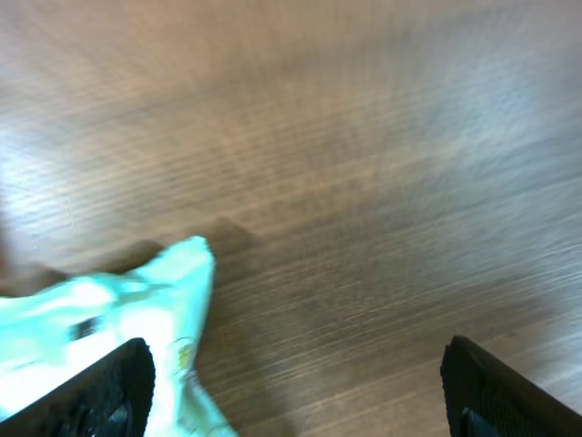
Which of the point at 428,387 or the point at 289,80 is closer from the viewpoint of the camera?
the point at 289,80

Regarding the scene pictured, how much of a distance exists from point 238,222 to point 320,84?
6.0 centimetres

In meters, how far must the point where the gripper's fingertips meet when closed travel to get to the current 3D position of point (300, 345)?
0.071

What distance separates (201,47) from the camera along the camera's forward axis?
13.7 cm

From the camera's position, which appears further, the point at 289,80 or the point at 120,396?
the point at 289,80

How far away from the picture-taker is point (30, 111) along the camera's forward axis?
13.3 centimetres

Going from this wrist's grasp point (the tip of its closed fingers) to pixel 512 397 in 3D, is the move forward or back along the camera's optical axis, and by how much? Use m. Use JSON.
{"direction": "back", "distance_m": 0.031}

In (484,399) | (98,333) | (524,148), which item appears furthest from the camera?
(524,148)

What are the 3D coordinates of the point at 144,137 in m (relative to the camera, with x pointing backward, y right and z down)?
(-0.139, -0.051, -0.028)

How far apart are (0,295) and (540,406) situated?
0.165m

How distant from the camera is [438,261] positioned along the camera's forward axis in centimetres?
16.6

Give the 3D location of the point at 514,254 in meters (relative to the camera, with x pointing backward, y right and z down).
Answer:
(-0.171, 0.099, 0.016)

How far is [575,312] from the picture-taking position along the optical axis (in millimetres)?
182

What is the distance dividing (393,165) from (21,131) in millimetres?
133

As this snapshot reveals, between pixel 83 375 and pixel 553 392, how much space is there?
0.213 metres

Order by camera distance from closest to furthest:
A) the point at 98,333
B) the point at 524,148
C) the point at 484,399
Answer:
the point at 484,399 < the point at 98,333 < the point at 524,148

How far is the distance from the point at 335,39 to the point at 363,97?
2.3 cm

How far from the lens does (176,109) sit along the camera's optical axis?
139 mm

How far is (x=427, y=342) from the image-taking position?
17.3 centimetres

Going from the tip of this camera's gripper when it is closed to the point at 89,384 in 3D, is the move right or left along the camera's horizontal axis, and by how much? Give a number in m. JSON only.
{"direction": "left", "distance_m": 0.037}

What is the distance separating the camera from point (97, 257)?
0.475 ft

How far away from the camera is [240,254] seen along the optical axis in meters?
0.152

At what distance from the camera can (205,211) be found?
5.80 inches

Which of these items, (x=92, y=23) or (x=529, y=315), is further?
(x=529, y=315)

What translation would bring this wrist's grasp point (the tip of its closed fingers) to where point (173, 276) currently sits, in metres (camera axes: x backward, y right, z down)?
(-0.045, -0.043, -0.014)

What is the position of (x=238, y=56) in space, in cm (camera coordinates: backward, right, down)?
(-13.9, -1.8, -5.7)

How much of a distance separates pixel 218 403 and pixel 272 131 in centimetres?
11.2
